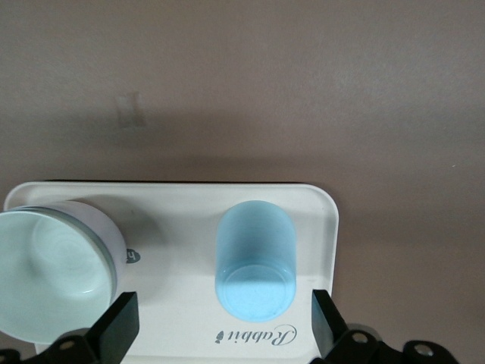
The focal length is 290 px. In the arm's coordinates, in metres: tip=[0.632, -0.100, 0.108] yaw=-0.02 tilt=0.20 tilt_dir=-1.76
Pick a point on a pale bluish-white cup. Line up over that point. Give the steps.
Pale bluish-white cup: at (63, 249)
Spot straight below the gripper: (230, 268)
Error right in the picture ≈ -0.163 m
Error up in the picture ≈ -0.025 m (as if seen from straight overhead; perspective puts the point's pixel above the landing spot)
Picture right, in the arm's axes = (cos(yaw), sin(yaw)) = (cos(-0.02), sin(-0.02)) = (1.000, -0.020)
Picture up, in the arm's axes = (-sin(yaw), cos(yaw)) = (0.020, 1.000)
Move = error right × picture right + error up × picture up = -0.163 × (1.000, -0.020) + (-0.025) × (0.020, 1.000) = (-0.164, -0.022) m
New position = tip + move = (0.632, -0.100) + (-0.164, -0.022) = (0.468, -0.122) m
Length of the move = √((-0.164)² + (-0.022)²) = 0.165 m
Lined up before the move (within 0.02 m)? 0.165 ≥ 0.02, so no
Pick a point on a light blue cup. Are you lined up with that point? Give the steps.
Light blue cup: at (256, 235)
Spot straight below the gripper: (230, 268)
Error right in the picture ≈ 0.018 m
Error up in the picture ≈ 0.009 m
Picture right, in the arm's axes = (cos(yaw), sin(yaw)) = (cos(-0.02), sin(-0.02)) = (1.000, -0.020)
Picture up, in the arm's axes = (-sin(yaw), cos(yaw)) = (0.020, 1.000)
Move = error right × picture right + error up × picture up = 0.018 × (1.000, -0.020) + 0.009 × (0.020, 1.000) = (0.018, 0.009) m
New position = tip + move = (0.632, -0.100) + (0.018, 0.009) = (0.650, -0.091) m
Length of the move = √(0.018² + 0.009²) = 0.02012 m
Lined up (within 0.02 m)? 0.02012 ≥ 0.02, so no
